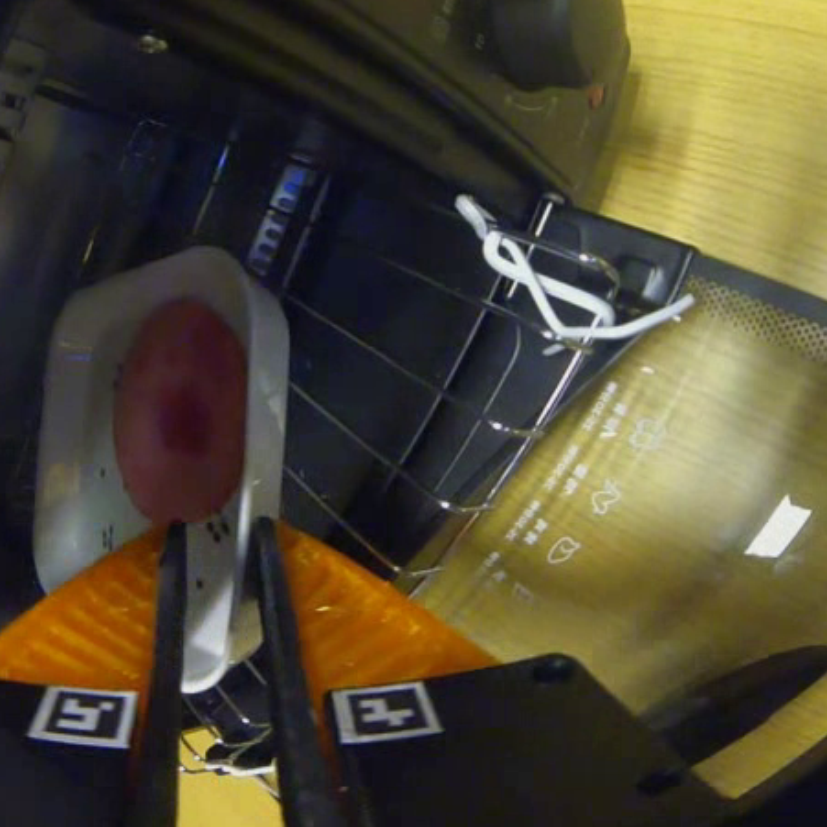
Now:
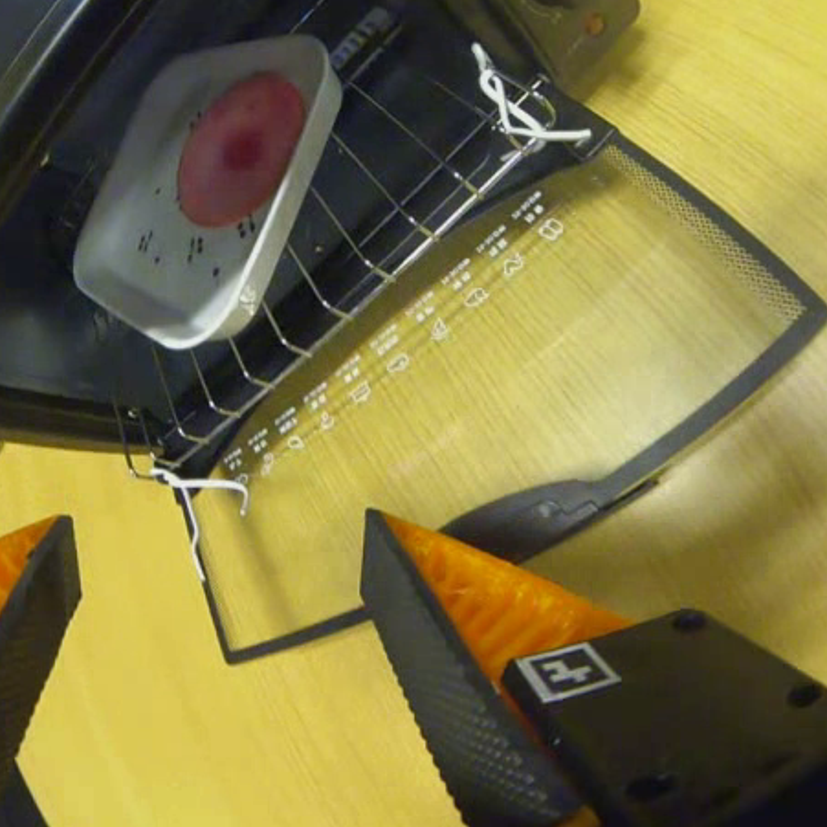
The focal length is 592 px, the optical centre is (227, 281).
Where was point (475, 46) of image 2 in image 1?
[460, 197]
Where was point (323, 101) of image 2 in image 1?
[262, 335]
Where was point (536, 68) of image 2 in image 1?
[540, 189]
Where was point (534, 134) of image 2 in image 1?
[598, 309]
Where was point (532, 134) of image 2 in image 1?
[595, 310]
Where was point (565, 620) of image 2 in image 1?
on the gripper
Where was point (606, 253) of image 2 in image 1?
[716, 412]
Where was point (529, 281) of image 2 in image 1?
[624, 478]
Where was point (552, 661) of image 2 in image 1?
on the gripper
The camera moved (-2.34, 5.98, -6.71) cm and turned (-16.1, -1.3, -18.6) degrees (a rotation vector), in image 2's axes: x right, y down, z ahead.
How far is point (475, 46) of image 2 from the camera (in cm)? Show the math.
Same point in image 1: (460, 197)
Lens distortion: too large to triangulate
Depth by eye ≈ 18.6 cm
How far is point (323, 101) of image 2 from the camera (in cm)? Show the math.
Same point in image 1: (262, 335)
Lens distortion: too large to triangulate
Depth by eye ≈ 22.3 cm
